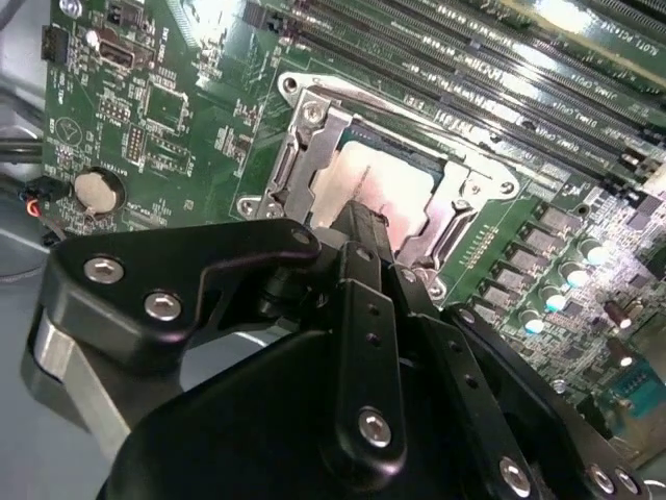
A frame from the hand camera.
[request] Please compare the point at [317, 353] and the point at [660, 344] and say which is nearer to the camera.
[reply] point at [317, 353]
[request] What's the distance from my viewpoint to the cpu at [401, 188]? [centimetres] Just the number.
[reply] 16.5
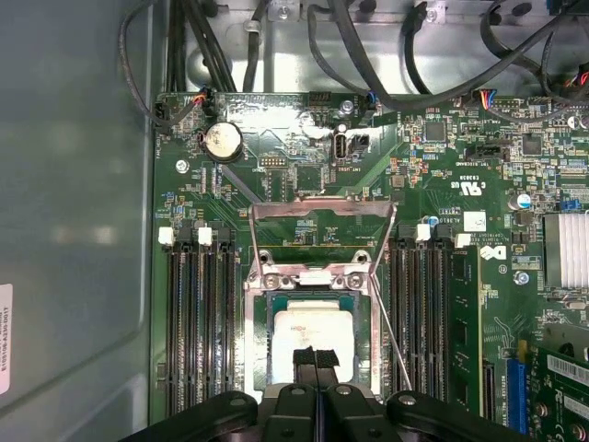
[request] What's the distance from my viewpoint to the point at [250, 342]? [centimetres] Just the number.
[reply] 20.4
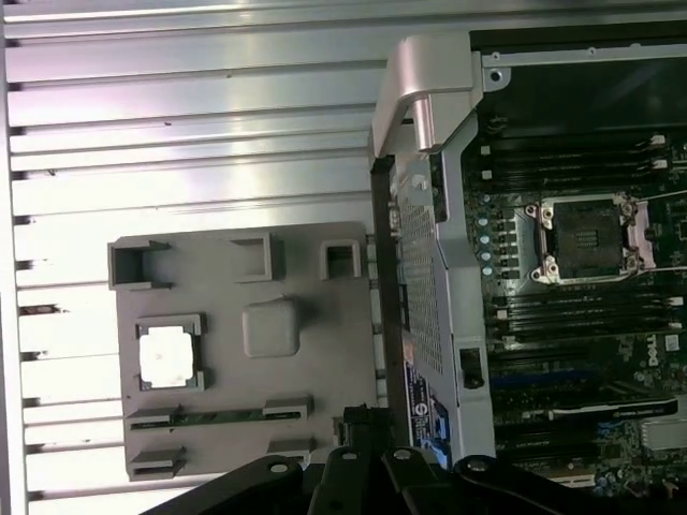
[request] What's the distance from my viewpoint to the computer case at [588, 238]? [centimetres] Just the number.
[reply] 36.2
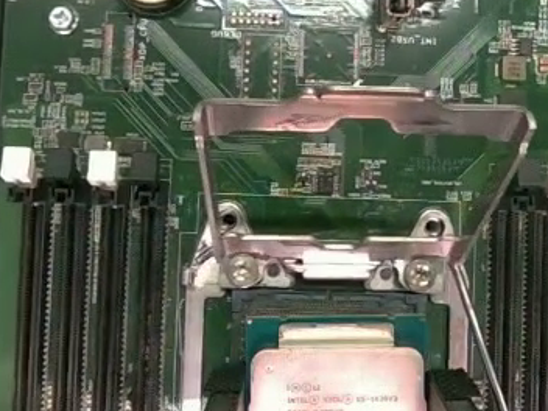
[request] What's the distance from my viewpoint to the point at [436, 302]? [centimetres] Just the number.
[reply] 16.7
